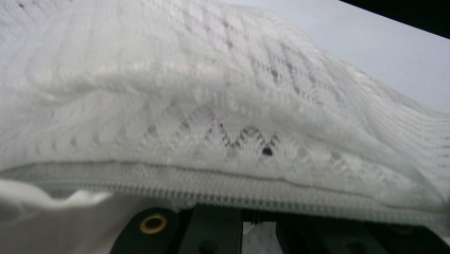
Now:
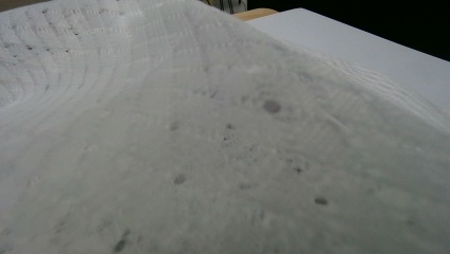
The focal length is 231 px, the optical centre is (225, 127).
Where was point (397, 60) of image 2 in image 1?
[320, 8]
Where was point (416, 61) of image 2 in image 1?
[335, 9]
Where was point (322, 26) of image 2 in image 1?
out of view
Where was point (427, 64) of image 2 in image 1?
[343, 10]
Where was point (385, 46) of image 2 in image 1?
out of view
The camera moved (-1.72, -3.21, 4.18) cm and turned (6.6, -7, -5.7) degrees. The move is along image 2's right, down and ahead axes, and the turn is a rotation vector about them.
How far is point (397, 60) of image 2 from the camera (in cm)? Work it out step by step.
Same point in image 1: (320, 8)
Lens distortion: small
Corrected for the turn = (320, 8) rotated by (-6.6, 7, 5.7) degrees = (360, 45)
Parallax in x = 360 - 397 = -37 px
Pixels from centre = 360 - 225 = 135 px
Depth = (focal length × move right - pixels from centre × move ahead) / parallax = (231 × (-1.72) - 135 × 4.18) / (-37) = (-397.32 - 564.3) / (-37) = -961.62 / (-37) = 26.0 cm
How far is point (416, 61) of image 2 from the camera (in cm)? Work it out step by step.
Same point in image 1: (335, 9)
Lens distortion: small
Corrected for the turn = (335, 9) rotated by (-6.6, 7, 5.7) degrees = (376, 47)
Parallax in x = 376 - 416 = -40 px
Pixels from centre = 376 - 225 = 151 px
Depth = (focal length × move right - pixels from centre × move ahead) / parallax = (231 × (-1.72) - 151 × 4.18) / (-40) = (-397.32 - 631.18) / (-40) = -1028.5 / (-40) = 25.7 cm
